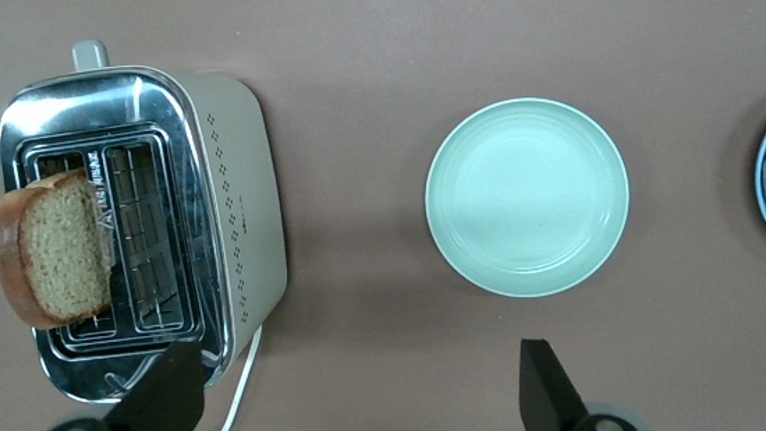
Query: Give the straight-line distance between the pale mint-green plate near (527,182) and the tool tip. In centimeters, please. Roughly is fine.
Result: about 41cm
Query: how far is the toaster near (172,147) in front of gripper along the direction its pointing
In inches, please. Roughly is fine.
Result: about 9in
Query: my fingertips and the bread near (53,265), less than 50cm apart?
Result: yes
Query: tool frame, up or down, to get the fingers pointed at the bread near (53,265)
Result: down
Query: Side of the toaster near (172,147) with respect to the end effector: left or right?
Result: left
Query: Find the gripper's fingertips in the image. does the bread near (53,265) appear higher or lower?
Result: higher
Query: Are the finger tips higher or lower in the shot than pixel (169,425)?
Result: higher
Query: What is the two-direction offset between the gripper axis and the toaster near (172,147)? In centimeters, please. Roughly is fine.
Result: left: 15cm and up: 4cm
